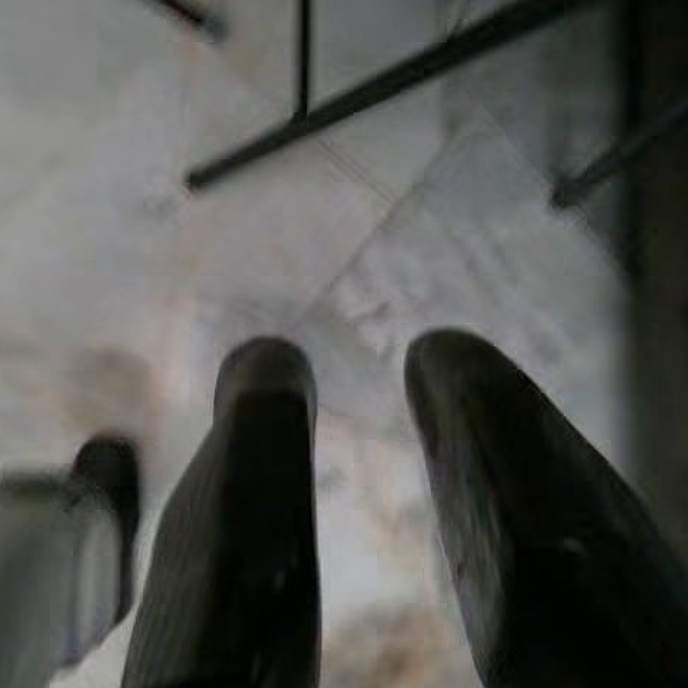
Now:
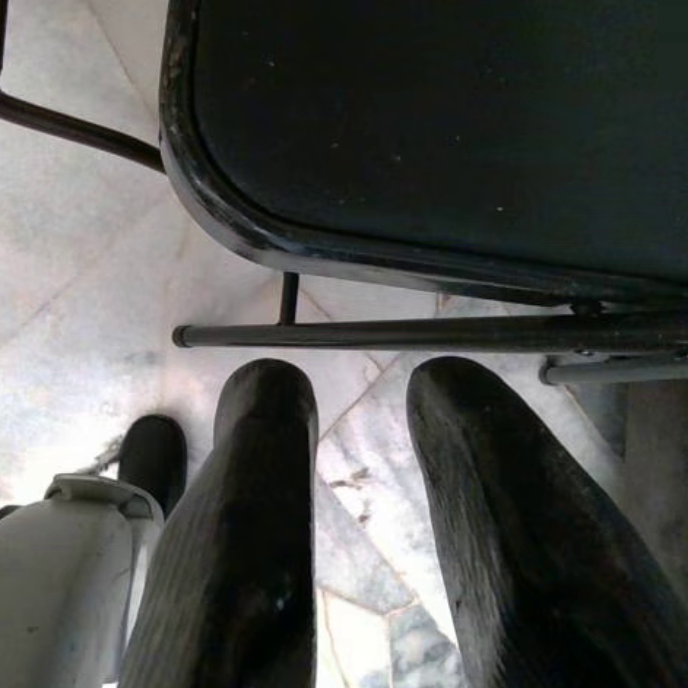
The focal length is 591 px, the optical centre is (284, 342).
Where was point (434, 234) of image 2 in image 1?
out of view
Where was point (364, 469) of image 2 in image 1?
[385, 304]
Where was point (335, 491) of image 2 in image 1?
[357, 328]
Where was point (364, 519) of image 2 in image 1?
[388, 354]
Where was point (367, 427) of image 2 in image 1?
[384, 263]
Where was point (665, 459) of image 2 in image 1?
[683, 243]
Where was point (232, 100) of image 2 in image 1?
out of view
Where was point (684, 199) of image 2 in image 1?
out of view
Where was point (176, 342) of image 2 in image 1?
[187, 185]
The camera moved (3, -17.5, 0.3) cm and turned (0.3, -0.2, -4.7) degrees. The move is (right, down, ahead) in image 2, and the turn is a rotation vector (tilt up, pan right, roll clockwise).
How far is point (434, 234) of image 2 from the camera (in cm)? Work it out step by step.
In image 1: out of view, so can't triangulate
Depth by eye ≈ 28.5 cm
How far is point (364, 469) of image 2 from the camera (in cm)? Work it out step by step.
In image 1: (385, 304)
Lens distortion: small
With the camera's turn undone = (385, 304) rotated by (-0.3, 0.2, 4.7) degrees = (390, 316)
Disparity in y = 316 − 469 = -153 px
Pixels from centre = 316 − 342 = -26 px
Depth = (focal length × move down − pixels from centre × move ahead) ÷ disparity = (591 × (-17.5) − (-26) × 0.3) ÷ (-153) = (-10342.5 − (-7.8)) ÷ (-153) = -10334.7 ÷ (-153) = 67.5 cm
